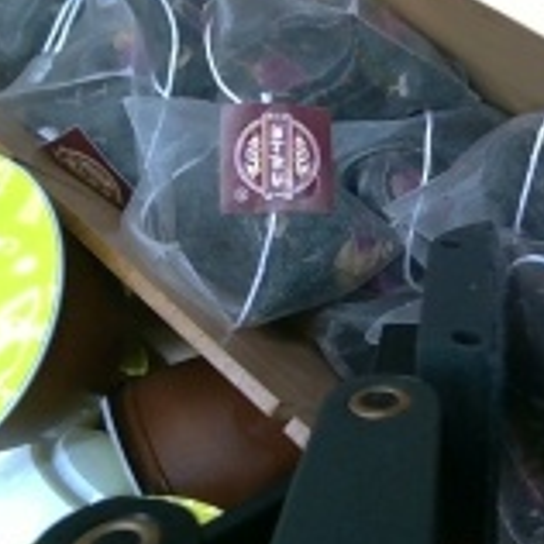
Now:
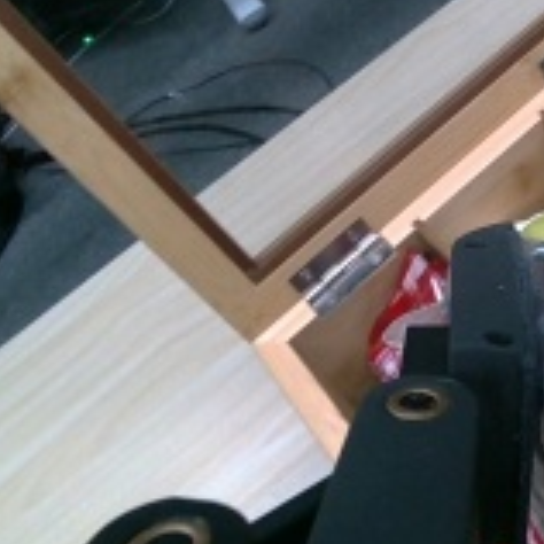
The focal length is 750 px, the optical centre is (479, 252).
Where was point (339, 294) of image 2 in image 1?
out of view
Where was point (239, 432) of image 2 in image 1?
out of view
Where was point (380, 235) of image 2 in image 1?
out of view
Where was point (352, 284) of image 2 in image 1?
out of view
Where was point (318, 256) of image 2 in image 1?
out of view
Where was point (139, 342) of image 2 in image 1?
out of view
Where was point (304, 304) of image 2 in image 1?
out of view
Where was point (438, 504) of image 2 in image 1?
on the gripper
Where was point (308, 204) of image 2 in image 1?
out of view
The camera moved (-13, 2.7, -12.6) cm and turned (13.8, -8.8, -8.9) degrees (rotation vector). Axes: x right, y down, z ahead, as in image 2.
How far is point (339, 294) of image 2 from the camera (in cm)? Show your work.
Match in image 1: out of view, so can't triangulate
Depth ≈ 29.5 cm
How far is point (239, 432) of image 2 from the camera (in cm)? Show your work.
Match in image 1: out of view, so can't triangulate
Depth ≈ 36.1 cm
